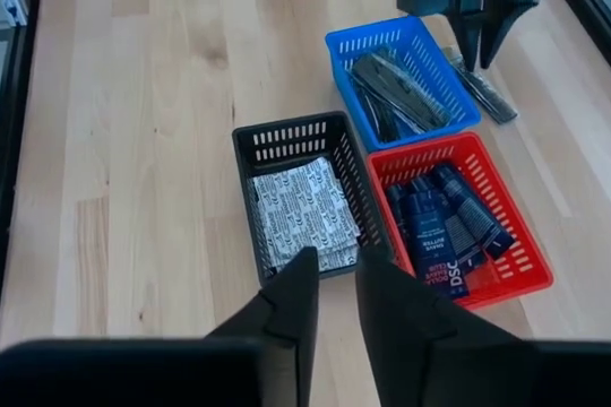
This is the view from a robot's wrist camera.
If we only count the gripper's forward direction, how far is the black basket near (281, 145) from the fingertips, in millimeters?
271 millimeters along the approach axis.
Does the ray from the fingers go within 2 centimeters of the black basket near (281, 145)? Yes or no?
no
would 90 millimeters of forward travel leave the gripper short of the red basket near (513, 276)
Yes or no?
yes
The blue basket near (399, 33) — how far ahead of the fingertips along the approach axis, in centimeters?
36 centimeters or so.
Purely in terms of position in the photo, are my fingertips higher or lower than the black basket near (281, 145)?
The fingertips are lower in the photo.
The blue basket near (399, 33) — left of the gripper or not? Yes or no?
no
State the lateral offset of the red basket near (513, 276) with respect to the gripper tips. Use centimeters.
I'd say 17 centimeters to the right.
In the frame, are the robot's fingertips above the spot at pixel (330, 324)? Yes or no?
Yes.
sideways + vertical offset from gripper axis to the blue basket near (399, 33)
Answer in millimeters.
It's 96 millimeters to the right and 91 millimeters up.
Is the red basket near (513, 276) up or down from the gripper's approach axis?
To aim directly at the red basket near (513, 276), the end effector must shift, in its own frame, down.
